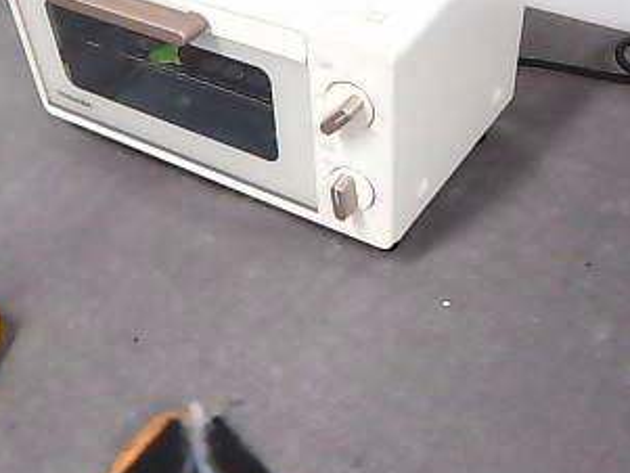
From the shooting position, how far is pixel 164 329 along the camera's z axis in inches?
27.46

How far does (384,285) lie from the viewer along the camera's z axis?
0.719 meters

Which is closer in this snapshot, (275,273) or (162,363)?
(162,363)

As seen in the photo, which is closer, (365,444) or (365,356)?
(365,444)

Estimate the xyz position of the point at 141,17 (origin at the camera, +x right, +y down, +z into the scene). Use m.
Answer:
(-0.121, -0.153, 0.653)

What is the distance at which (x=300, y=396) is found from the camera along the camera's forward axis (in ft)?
2.143

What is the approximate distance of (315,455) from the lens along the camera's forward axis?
0.622 m

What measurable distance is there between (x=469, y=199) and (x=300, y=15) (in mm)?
239

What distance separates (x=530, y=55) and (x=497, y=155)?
141mm

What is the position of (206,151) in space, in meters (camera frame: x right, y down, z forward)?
(-0.087, -0.069, 0.757)

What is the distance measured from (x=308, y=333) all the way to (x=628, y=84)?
0.381 m

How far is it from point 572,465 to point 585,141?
30.8 cm

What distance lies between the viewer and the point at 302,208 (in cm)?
73.4

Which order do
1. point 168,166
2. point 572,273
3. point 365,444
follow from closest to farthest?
point 365,444
point 572,273
point 168,166

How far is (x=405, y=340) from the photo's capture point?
2.240 feet

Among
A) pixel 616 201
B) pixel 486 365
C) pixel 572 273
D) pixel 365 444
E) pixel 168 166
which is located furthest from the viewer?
pixel 168 166

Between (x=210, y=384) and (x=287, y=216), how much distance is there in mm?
172

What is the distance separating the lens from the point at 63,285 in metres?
0.731

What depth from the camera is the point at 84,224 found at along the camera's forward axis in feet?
2.546

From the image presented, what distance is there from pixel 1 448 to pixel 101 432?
0.071m

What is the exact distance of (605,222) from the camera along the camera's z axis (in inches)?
29.62

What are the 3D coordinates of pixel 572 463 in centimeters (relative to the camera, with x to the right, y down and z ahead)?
(15.9, 14.2, 61.3)
